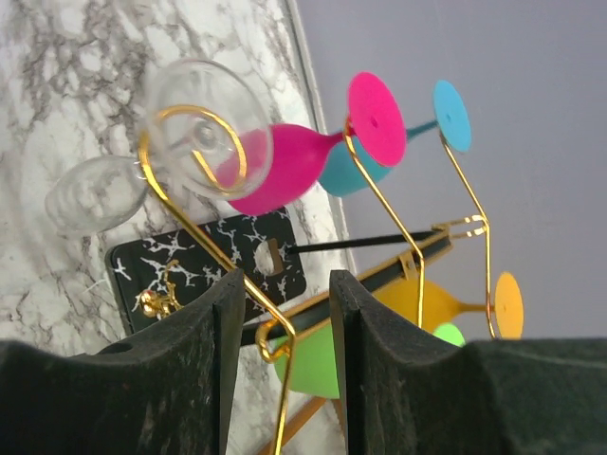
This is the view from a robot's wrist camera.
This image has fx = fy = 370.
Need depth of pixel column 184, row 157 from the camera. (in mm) 176 millimetres
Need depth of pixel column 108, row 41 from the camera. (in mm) 428 millimetres
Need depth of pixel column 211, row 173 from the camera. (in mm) 185 millimetres
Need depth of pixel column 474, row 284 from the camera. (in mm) 572 millimetres
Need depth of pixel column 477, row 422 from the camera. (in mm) 35 millimetres
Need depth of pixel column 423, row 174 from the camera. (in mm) 592 millimetres
